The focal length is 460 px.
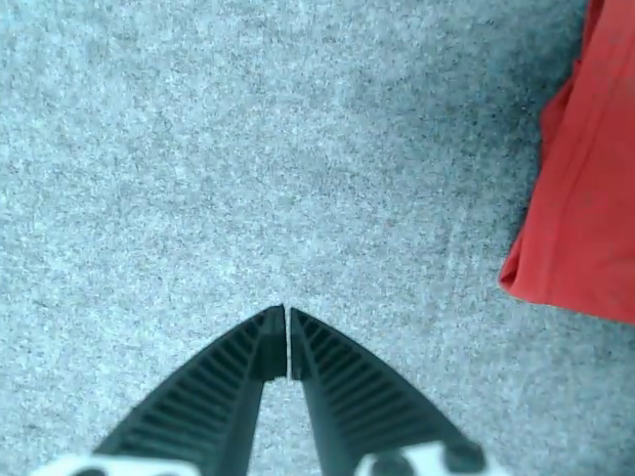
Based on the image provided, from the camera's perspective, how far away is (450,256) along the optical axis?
231mm

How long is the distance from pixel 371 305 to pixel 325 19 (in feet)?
0.460

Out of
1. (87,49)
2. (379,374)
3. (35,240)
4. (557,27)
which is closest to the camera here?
(379,374)

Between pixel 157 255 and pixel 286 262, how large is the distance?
0.230 ft

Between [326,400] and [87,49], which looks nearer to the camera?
[326,400]

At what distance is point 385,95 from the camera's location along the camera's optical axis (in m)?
0.218

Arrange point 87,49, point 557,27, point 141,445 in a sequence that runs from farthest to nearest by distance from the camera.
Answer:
point 87,49, point 557,27, point 141,445

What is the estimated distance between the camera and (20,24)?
0.230m

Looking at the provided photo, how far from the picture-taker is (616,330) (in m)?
0.230

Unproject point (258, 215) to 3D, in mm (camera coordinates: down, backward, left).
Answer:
(-12, -237, 30)

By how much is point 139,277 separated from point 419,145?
0.533 ft

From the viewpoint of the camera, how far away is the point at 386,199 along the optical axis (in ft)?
0.750

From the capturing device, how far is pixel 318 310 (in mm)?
244

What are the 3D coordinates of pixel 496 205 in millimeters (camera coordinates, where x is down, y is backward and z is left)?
(-16, -224, -86)

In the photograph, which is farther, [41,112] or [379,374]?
[41,112]

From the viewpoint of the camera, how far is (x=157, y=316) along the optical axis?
0.255 m

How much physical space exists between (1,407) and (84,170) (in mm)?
159

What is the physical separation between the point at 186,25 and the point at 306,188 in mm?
97

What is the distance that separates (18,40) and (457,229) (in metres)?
0.239

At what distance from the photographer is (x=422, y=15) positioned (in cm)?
21.0

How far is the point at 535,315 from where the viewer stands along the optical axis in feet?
0.762

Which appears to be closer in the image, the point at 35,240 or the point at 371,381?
the point at 371,381

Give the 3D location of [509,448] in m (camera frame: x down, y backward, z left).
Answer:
(0.112, -0.246, -0.102)
